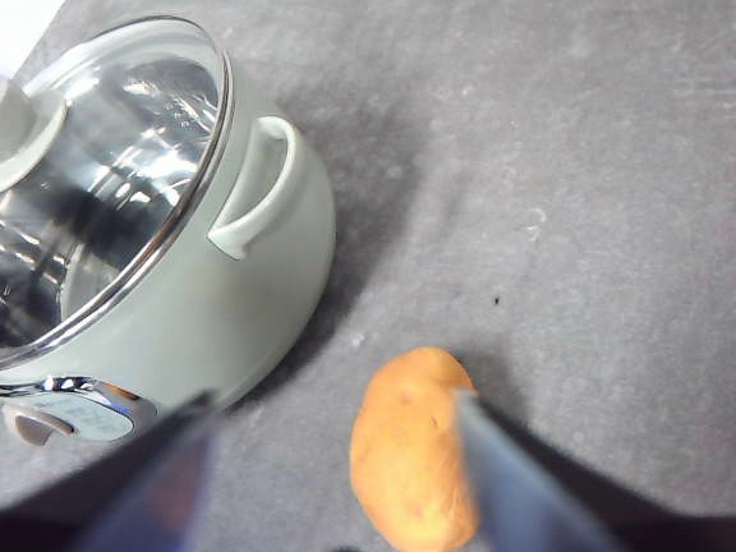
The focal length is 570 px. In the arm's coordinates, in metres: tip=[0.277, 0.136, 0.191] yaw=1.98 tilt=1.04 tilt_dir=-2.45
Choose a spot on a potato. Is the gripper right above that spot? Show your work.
Potato: at (408, 479)
Going straight down, the gripper lands at: (496, 551)
Error right in the image ≈ -0.023 m
Error up in the image ≈ 0.020 m
Image right, in the arm's axes = (cos(yaw), sin(yaw)) = (cos(1.98), sin(1.98)) = (-0.398, 0.917)
Image up, in the arm's axes = (-sin(yaw), cos(yaw)) = (-0.917, -0.398)
Move = error right * image right + error up * image up = -0.023 * (-0.398, 0.917) + 0.020 * (-0.917, -0.398) = (-0.009, -0.029) m
Target = tip + move = (0.277, 0.136) + (-0.009, -0.029) = (0.268, 0.107) m
Distance to move = sqrt((-0.009)^2 + (-0.029)^2) = 0.030 m
Lined up (within 0.02 m)? 0.030 >= 0.02, so no
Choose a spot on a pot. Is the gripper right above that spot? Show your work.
Pot: at (129, 229)
Going straight down, the gripper lands at: (496, 551)
Error right in the image ≈ -0.232 m
Error up in the image ≈ 0.234 m
Image right, in the arm's axes = (cos(yaw), sin(yaw)) = (cos(1.98), sin(1.98)) = (-0.398, 0.917)
Image up, in the arm's axes = (-sin(yaw), cos(yaw)) = (-0.917, -0.398)
Move = error right * image right + error up * image up = -0.232 * (-0.398, 0.917) + 0.234 * (-0.917, -0.398) = (-0.122, -0.306) m
Target = tip + move = (0.277, 0.136) + (-0.122, -0.306) = (0.155, -0.170) m
Distance to move = sqrt((-0.122)^2 + (-0.306)^2) = 0.329 m
Lined up (within 0.02 m)? 0.329 >= 0.02, so no
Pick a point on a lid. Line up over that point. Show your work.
Lid: at (78, 182)
Going straight down, the gripper lands at: (496, 551)
Error right in the image ≈ -0.249 m
Error up in the image ≈ 0.252 m
Image right, in the arm's axes = (cos(yaw), sin(yaw)) = (cos(1.98), sin(1.98)) = (-0.398, 0.917)
Image up, in the arm's axes = (-sin(yaw), cos(yaw)) = (-0.917, -0.398)
Move = error right * image right + error up * image up = -0.249 * (-0.398, 0.917) + 0.252 * (-0.917, -0.398) = (-0.132, -0.329) m
Target = tip + move = (0.277, 0.136) + (-0.132, -0.329) = (0.145, -0.193) m
Distance to move = sqrt((-0.132)^2 + (-0.329)^2) = 0.354 m
Lined up before the move (within 0.02 m)? 0.354 >= 0.02, so no
